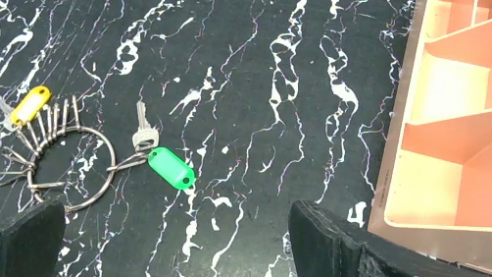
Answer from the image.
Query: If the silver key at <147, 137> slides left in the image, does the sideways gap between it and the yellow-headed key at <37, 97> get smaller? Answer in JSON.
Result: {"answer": "yes"}
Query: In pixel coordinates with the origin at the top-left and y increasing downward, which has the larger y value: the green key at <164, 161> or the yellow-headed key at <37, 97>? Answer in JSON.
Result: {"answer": "the green key"}
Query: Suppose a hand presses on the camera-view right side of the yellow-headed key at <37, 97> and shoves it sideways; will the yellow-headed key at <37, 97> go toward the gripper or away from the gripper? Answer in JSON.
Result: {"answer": "away from the gripper"}
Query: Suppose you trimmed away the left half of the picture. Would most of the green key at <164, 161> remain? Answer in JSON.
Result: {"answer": "no"}
